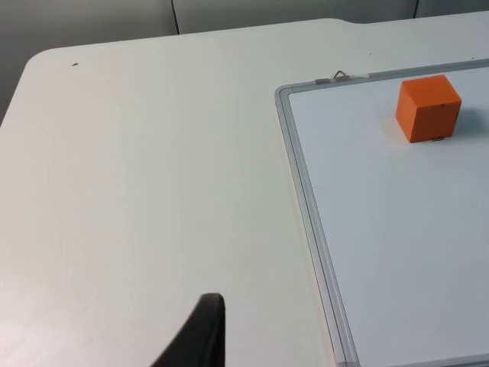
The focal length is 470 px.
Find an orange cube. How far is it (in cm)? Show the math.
Position in the image: (429, 105)
Opposite edges: (397, 113), (461, 103)
Apparent span = √((461 − 397)² + (113 − 103)²) = 65 px
True span ≈ 7.1 cm
Depth = focal length × true span ÷ apparent span = 470 × 7.1 ÷ 65 = 51.3 cm
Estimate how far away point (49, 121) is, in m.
0.623
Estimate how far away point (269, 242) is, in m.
0.465
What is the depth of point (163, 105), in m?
0.627
